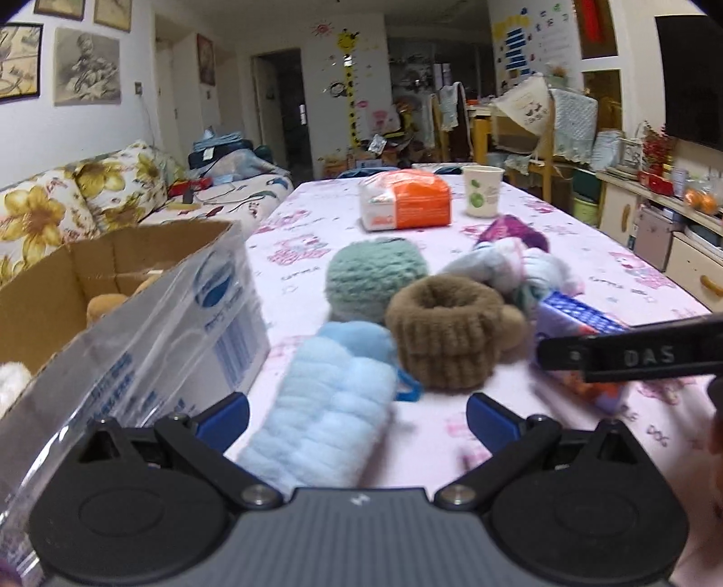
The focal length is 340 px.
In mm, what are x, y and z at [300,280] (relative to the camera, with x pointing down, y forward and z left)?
(-34, 311, 54)

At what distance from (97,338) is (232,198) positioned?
1.293m

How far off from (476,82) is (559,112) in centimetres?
295.9

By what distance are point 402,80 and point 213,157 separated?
9.769 feet

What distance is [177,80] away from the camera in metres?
1.885

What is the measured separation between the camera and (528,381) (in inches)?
6.76

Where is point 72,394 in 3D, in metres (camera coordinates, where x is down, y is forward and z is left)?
(0.023, 0.072, 0.086)

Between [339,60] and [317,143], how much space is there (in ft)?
3.274

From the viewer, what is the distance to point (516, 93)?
1.272 meters

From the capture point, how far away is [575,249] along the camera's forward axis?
0.302 meters

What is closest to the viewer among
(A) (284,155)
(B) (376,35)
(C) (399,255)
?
(C) (399,255)

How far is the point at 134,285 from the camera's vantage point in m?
0.218

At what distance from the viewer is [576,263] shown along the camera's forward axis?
0.272m

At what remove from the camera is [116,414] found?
0.295ft

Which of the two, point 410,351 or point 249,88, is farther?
point 249,88

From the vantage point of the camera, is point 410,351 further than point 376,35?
No

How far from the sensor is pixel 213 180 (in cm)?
149.7

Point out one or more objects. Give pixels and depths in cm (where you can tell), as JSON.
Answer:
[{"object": "cardboard box", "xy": [136, 289]}, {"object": "green yarn ball", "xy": [375, 276], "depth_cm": 20.1}, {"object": "light blue fluffy roll", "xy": [326, 407], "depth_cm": 11.7}]
